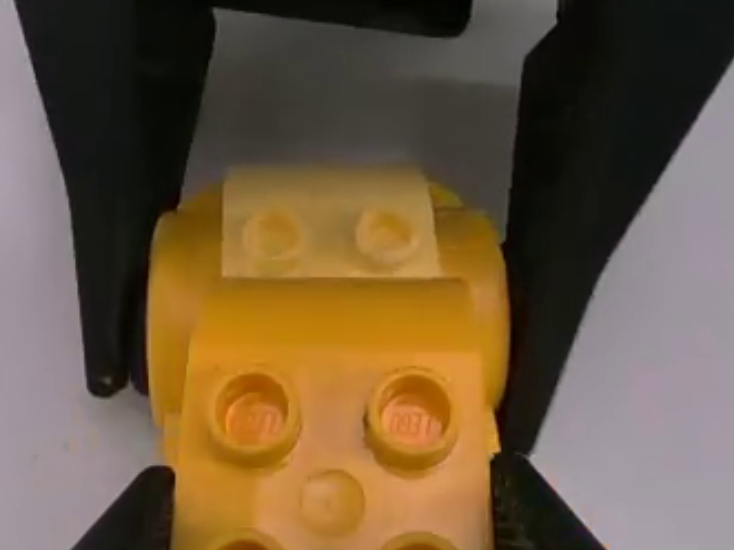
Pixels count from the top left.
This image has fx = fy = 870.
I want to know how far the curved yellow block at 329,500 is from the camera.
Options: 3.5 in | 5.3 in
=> 3.5 in
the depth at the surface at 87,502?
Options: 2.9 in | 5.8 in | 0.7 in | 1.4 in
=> 5.8 in
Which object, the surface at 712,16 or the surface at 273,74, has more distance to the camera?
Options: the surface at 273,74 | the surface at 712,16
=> the surface at 273,74
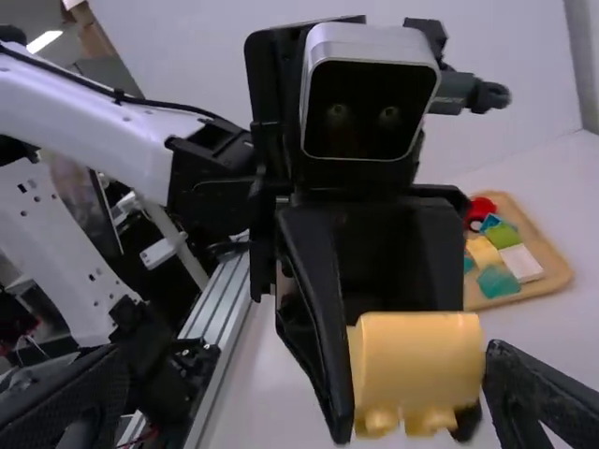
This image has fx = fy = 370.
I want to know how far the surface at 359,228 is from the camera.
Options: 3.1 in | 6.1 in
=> 6.1 in
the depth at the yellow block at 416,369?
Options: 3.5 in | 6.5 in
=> 3.5 in
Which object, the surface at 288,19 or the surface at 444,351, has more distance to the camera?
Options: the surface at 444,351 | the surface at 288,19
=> the surface at 288,19
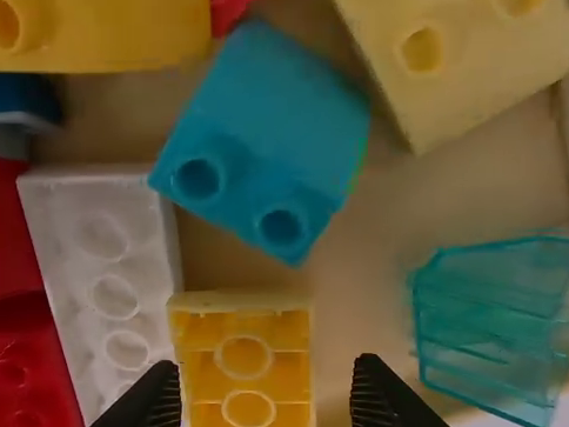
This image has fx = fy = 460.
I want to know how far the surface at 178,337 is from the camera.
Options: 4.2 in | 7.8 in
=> 4.2 in
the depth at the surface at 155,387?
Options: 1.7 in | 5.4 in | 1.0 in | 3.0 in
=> 3.0 in
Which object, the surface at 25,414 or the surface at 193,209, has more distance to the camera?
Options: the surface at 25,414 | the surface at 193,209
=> the surface at 25,414
